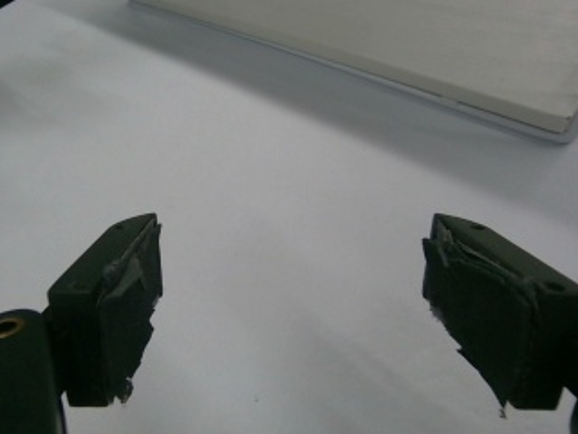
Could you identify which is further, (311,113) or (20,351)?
(311,113)

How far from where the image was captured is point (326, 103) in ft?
0.807

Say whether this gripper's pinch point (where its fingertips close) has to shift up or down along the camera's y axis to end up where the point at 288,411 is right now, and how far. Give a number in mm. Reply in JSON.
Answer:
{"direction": "down", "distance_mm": 67}

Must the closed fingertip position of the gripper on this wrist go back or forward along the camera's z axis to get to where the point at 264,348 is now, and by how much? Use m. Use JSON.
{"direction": "forward", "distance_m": 0.051}

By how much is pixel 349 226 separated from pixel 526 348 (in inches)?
4.86

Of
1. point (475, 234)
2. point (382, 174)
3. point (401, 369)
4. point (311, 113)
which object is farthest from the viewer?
point (311, 113)

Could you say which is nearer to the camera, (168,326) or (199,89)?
(168,326)

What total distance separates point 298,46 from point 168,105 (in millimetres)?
100

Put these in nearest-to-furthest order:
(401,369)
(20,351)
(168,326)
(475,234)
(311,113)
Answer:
(20,351)
(475,234)
(401,369)
(168,326)
(311,113)

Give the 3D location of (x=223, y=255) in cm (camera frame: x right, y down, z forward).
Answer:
(-3.3, 1.9, 19.4)

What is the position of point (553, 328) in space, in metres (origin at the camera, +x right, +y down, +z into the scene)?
(0.044, 0.019, 0.069)

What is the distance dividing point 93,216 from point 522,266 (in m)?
0.217

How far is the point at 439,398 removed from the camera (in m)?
0.144

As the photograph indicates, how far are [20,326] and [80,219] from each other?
0.587ft

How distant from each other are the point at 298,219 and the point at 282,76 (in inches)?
4.76

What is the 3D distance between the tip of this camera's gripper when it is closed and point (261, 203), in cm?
9.8

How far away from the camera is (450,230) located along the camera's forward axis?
9.2cm

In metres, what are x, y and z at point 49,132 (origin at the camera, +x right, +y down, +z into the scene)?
(-0.178, -0.063, 0.278)

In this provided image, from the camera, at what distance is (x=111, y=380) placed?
0.068m

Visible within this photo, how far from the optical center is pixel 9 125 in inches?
11.46

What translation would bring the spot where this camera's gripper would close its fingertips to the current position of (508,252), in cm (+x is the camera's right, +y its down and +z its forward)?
(4.3, 0.1, -3.2)

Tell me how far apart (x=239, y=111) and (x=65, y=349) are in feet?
0.696

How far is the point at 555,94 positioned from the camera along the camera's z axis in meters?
0.203

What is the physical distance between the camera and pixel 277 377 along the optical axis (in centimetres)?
15.7

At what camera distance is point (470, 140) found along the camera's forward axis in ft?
0.692

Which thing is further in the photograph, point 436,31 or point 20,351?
point 436,31

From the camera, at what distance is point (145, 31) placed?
34.1 cm
